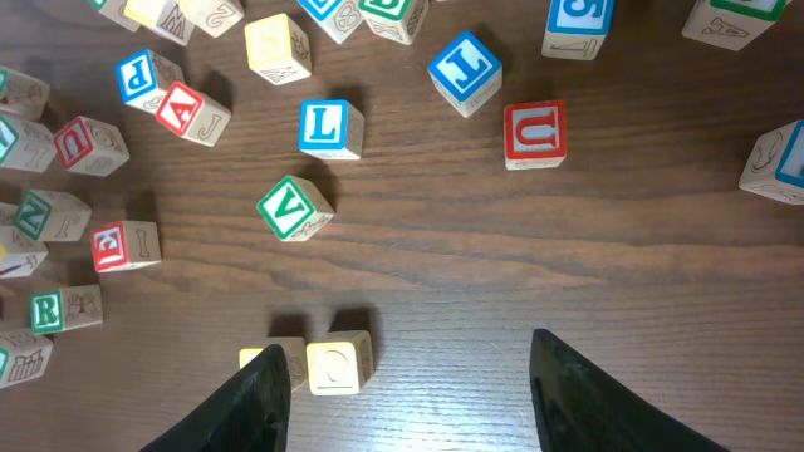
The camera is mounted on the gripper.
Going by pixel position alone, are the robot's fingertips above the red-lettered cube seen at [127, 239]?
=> no
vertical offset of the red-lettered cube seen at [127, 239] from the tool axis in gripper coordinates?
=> down 5.3 cm
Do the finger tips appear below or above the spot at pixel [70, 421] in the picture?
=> above
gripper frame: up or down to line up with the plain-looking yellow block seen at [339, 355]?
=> down
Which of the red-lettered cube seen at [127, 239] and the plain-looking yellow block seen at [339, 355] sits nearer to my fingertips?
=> the plain-looking yellow block
